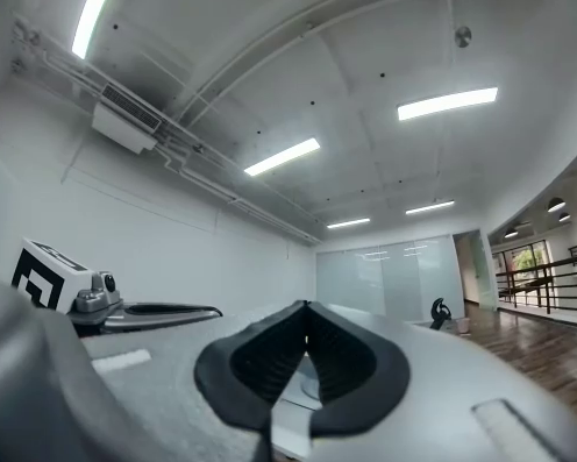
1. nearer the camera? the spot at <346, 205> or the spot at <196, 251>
That would be the spot at <196, 251>.
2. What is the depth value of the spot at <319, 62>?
It's about 1.36 meters away.
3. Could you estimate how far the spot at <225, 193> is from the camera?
The depth is 2.80 meters.
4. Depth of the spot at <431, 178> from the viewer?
I'd estimate 2.86 meters.
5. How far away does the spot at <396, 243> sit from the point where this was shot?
Estimated at 3.90 meters.
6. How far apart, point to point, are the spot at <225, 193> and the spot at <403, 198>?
Estimated: 3.91 meters.
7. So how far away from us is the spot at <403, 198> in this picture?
3.64 meters, roughly.
